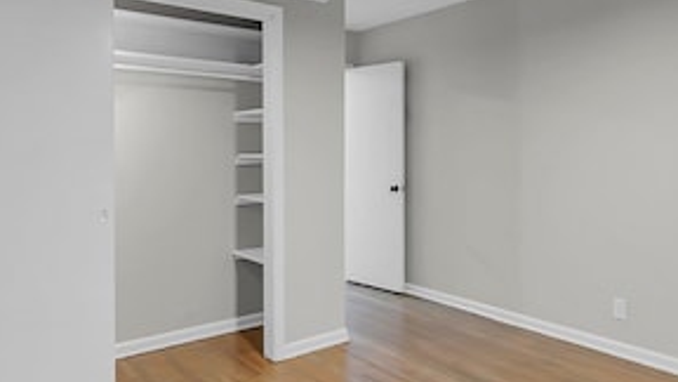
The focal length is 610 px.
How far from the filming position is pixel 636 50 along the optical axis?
11.5 feet

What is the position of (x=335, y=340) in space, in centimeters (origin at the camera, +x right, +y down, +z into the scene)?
(1, 101, 424)

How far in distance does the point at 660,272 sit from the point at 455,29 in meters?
2.61

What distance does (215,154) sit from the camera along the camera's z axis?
4.59m

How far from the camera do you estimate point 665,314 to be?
3.39 meters

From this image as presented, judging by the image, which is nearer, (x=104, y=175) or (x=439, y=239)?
(x=104, y=175)

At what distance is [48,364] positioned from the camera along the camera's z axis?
336cm

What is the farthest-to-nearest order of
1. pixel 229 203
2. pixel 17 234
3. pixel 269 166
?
pixel 229 203 > pixel 269 166 > pixel 17 234

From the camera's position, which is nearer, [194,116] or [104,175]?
[104,175]

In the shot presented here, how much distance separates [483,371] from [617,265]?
3.63 feet

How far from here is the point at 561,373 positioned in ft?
11.4

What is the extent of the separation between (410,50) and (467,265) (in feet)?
6.62

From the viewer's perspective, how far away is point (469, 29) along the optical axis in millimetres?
4824

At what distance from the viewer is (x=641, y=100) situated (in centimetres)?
349

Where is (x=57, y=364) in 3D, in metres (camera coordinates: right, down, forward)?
(-1.33, 0.85, 3.38)

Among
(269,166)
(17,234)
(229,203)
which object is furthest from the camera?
(229,203)

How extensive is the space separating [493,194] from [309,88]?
1.67m

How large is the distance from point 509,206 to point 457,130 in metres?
0.84

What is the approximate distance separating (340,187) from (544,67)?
1.68 metres

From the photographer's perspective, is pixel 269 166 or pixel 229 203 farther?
pixel 229 203

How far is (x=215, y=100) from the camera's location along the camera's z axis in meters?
4.56

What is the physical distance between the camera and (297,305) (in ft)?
13.4

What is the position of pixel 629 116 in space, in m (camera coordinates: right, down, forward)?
(1.85, -0.47, 3.57)
